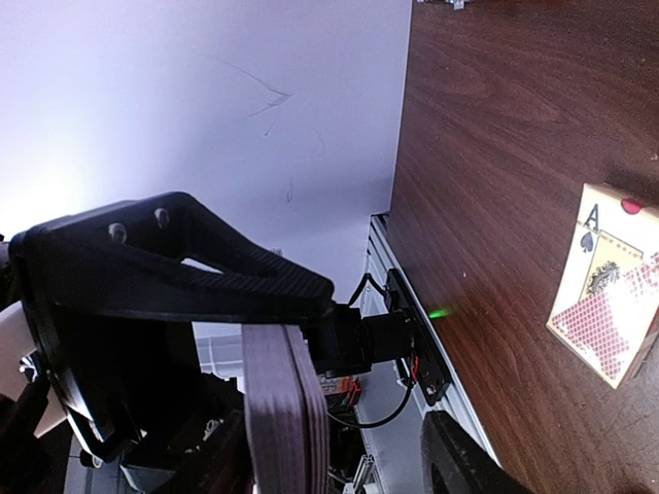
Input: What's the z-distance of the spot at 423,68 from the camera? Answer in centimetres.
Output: 34.5
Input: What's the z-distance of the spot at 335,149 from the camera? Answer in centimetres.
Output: 49.9
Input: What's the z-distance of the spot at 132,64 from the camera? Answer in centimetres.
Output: 36.3
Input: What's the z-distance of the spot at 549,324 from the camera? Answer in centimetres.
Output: 18.5
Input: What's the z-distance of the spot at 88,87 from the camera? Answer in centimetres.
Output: 36.2
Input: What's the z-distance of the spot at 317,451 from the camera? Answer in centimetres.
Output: 6.1
